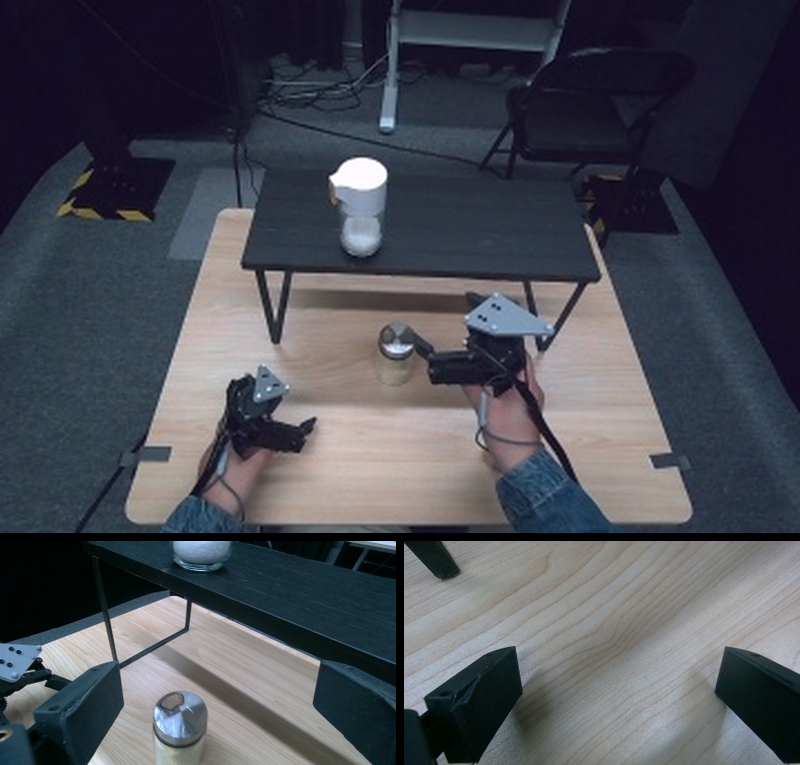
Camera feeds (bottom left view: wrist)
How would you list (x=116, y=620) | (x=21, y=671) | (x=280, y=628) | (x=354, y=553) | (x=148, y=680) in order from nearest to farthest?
(x=280, y=628) → (x=21, y=671) → (x=148, y=680) → (x=116, y=620) → (x=354, y=553)

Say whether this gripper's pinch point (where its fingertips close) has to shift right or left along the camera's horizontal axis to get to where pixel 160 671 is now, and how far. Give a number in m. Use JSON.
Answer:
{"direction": "left", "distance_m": 0.075}

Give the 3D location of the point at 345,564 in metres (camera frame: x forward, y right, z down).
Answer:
(1.685, 1.234, -0.746)

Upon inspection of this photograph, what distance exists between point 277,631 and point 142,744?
21.9cm

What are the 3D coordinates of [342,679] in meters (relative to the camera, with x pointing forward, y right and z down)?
(0.074, 0.053, 0.010)

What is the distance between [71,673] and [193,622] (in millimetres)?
280

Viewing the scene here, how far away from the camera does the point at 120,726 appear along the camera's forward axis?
277 millimetres

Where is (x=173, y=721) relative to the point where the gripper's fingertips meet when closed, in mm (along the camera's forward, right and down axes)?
(71, -31, 56)

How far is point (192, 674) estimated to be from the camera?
1.193ft

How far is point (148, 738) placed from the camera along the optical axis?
26.8 centimetres

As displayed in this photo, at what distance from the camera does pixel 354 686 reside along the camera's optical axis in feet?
0.227

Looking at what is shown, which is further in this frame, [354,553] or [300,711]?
[354,553]

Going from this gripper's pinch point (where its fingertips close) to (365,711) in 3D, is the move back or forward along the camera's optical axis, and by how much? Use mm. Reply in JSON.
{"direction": "back", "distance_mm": 47}

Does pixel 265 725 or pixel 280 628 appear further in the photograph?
pixel 265 725

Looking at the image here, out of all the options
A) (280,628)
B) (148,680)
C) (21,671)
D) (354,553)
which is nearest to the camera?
(280,628)

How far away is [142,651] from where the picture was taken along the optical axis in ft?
1.296

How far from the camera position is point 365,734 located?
0.216 ft

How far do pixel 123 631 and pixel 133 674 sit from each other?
0.437ft

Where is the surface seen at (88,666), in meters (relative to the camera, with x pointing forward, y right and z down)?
(0.357, -0.193, 0.024)

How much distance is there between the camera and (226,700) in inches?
12.80

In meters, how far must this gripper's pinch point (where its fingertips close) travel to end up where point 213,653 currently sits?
0.304

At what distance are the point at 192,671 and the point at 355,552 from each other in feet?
6.449

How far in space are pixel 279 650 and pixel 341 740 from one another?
0.672ft

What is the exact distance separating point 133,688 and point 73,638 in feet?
0.635

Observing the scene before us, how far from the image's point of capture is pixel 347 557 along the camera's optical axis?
1655 millimetres

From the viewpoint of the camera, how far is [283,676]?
38.3 cm

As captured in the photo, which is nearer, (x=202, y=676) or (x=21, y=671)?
(x=21, y=671)
